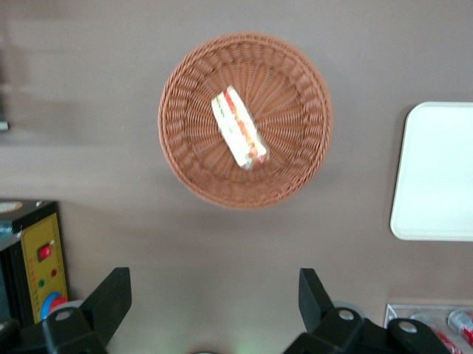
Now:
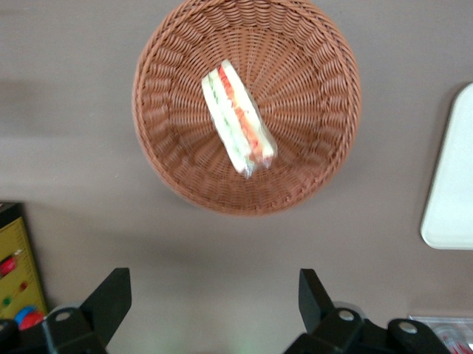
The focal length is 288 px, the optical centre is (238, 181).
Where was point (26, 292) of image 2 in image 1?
[56, 279]
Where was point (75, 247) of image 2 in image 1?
[99, 241]
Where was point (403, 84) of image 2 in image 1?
[366, 105]
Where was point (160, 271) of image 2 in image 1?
[171, 262]
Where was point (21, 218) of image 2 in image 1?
[55, 214]
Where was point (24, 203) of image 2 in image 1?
[58, 201]
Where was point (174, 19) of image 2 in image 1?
[193, 56]
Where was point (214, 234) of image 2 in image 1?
[218, 228]
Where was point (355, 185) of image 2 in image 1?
[334, 186]
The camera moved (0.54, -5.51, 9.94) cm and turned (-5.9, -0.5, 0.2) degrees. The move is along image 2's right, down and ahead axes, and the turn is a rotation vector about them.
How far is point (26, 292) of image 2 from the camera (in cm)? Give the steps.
Same point in image 1: (56, 279)
Lens distortion: small
Without the rotation = (56, 279) rotated by (5.9, 0.5, -0.2) degrees = (65, 247)
Disparity in y = 247 - 292 = -45 px
Pixels from centre = 247 - 181 = 66 px
Depth = (focal length * move down - pixels from centre * move ahead) / disparity = (288 * (-5.51) - 66 * 9.94) / (-45) = (-1586.88 - 656.04) / (-45) = -2242.92 / (-45) = 49.8 cm
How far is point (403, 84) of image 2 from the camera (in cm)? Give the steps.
Same point in image 1: (366, 105)
Lens distortion: small
Without the rotation = (366, 105) rotated by (5.9, 0.5, -0.2) degrees = (373, 71)
Disparity in x = 373 - 403 = -30 px
Pixels from centre = 373 - 238 = 135 px
Depth = (focal length * move right - pixels from centre * move ahead) / disparity = (288 * 0.54 - 135 * 9.94) / (-30) = (155.52 - 1341.9) / (-30) = -1186.38 / (-30) = 39.5 cm
